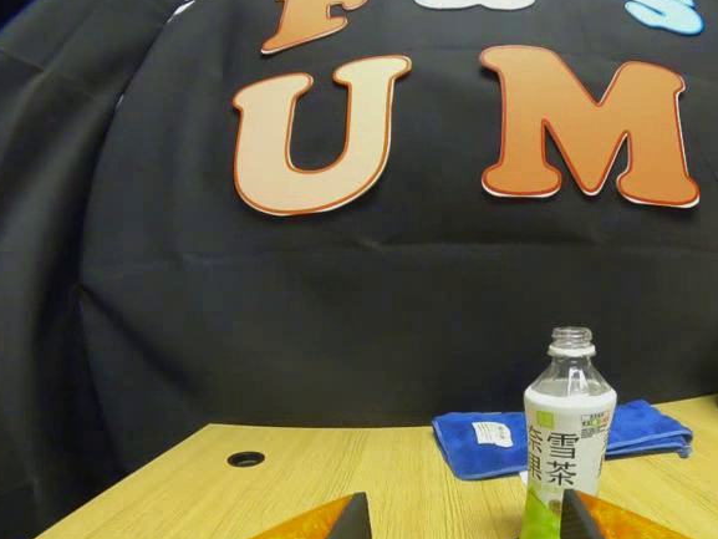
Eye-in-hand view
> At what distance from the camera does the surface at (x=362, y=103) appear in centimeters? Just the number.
64.3
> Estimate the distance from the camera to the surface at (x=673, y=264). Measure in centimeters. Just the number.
50.4
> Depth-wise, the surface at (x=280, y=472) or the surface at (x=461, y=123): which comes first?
surface at (x=280, y=472)
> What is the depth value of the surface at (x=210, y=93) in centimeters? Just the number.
71.2
